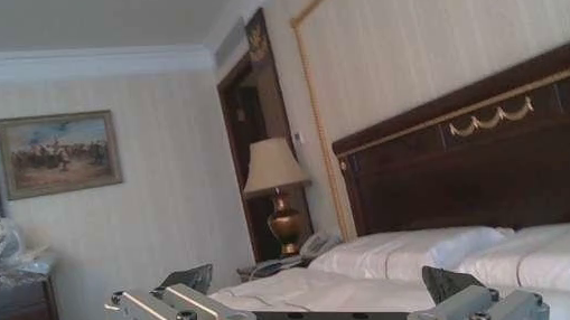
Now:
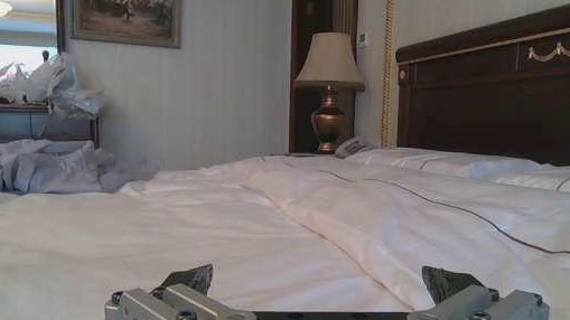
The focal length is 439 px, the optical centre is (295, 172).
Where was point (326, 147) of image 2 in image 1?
[289, 248]
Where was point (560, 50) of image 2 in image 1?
[477, 124]
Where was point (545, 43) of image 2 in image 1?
[462, 119]
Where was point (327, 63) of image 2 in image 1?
[270, 169]
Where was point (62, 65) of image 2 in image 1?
[3, 232]
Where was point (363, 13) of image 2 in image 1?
[292, 115]
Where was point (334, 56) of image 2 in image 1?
[275, 161]
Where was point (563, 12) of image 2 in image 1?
[469, 91]
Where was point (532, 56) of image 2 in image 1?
[454, 132]
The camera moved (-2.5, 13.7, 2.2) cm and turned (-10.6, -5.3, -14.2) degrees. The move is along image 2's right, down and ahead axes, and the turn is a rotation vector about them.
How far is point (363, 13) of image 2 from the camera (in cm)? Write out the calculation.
Match in image 1: (292, 115)
Lens distortion: small
Corrected for the turn = (292, 115) rotated by (10.6, 5.3, 14.2) degrees = (358, 36)
Parallax in y = 36 - 13 = 23 px
Pixels from centre = 36 - 172 = -136 px
Depth = (focal length * move down - pixels from centre * move ahead) / parallax = (439 * 13.7 - (-136) * 2.2) / 23 = (6014.3 - (-299.2)) / 23 = 6313.5 / 23 = 274.5 cm
